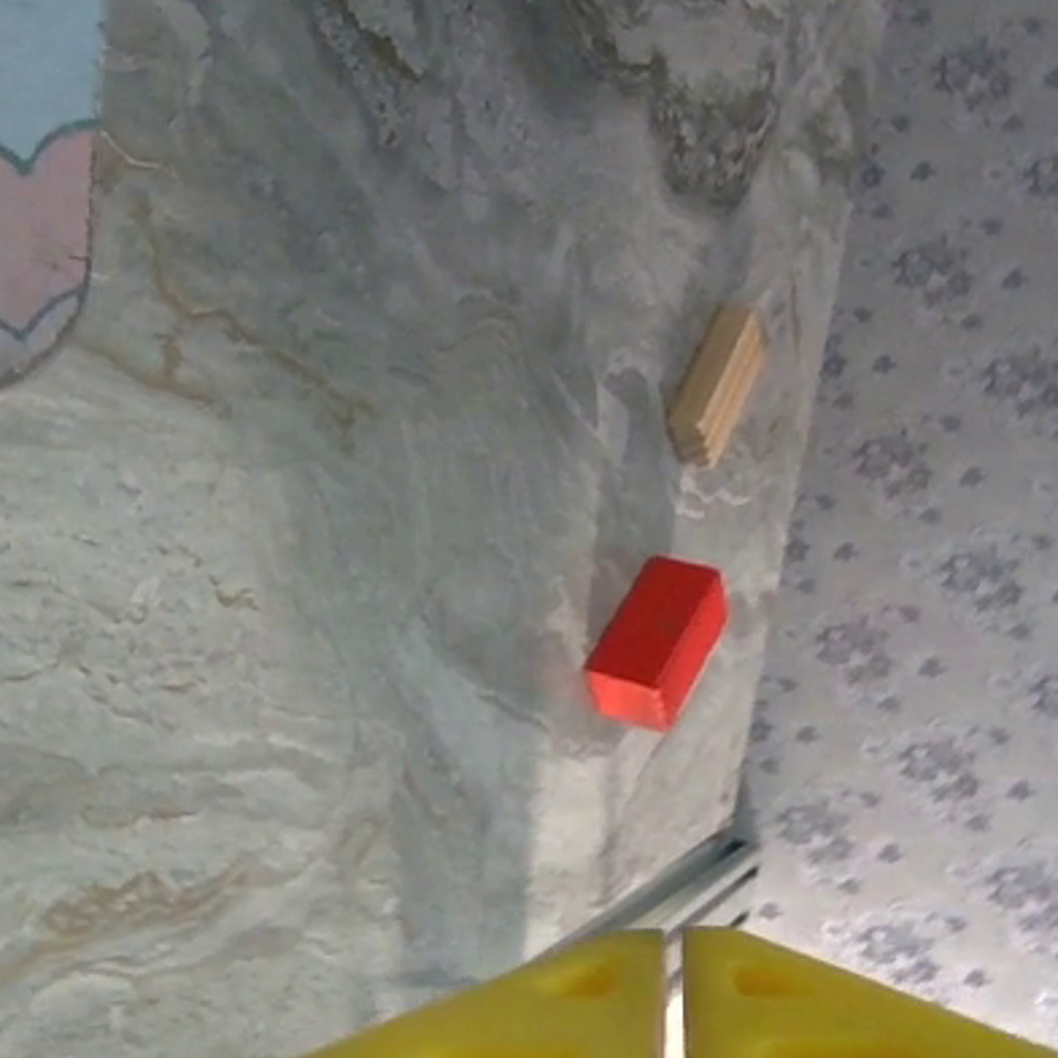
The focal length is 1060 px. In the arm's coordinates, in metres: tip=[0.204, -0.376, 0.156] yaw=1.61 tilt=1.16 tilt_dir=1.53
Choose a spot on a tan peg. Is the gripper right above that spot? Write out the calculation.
Tan peg: at (716, 384)
Where the gripper would land: left of the image
Offset right in the image ≈ 0.307 m
Offset up in the image ≈ -0.056 m
Image right, in the arm's axes = (cos(yaw), sin(yaw)) = (cos(1.61), sin(1.61)) = (-0.039, 0.999)
Image up, in the arm's axes = (-sin(yaw), cos(yaw)) = (-0.999, -0.039)
Move = offset right · image right + offset up · image up = 0.307 · (-0.039, 0.999) + (-0.056) · (-0.999, -0.039) = (0.044, 0.309) m
New position = tip + move = (0.204, -0.376) + (0.044, 0.309) = (0.248, -0.067) m
Distance to move = √(0.044² + 0.309²) = 0.312 m
Lined up (within 0.02 m)? 0.312 ≥ 0.02, so no
